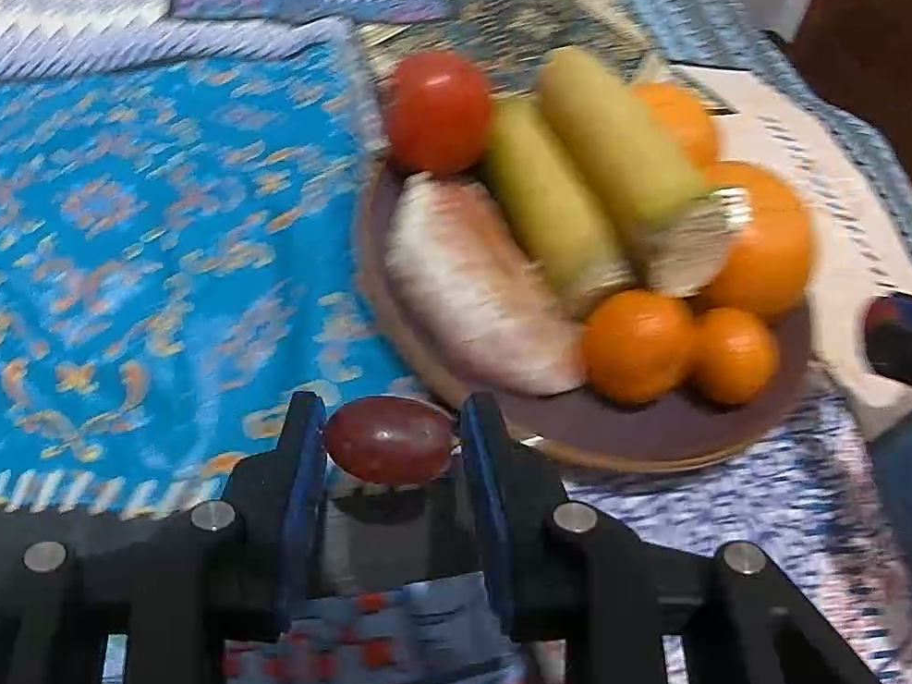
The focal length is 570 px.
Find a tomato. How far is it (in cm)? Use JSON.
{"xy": [439, 113], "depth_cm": 20.8}
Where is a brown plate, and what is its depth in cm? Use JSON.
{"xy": [674, 434], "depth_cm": 16.3}
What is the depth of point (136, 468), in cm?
15.5
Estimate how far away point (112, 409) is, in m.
0.16
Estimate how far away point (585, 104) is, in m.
0.20
